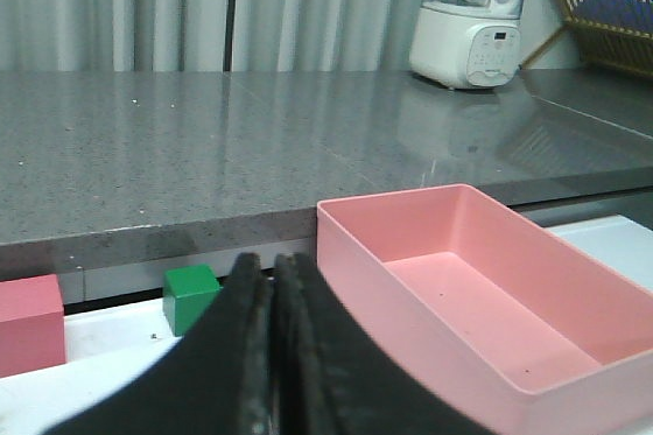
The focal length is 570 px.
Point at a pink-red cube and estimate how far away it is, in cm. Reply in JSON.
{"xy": [27, 322], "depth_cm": 49.8}
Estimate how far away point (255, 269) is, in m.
0.12
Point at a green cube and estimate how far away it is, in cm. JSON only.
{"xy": [192, 294], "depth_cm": 56.7}
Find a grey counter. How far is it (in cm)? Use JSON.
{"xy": [141, 156], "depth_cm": 75.7}
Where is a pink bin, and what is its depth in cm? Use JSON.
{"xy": [467, 297], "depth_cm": 69.5}
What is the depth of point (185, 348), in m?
0.08
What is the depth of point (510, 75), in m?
1.30
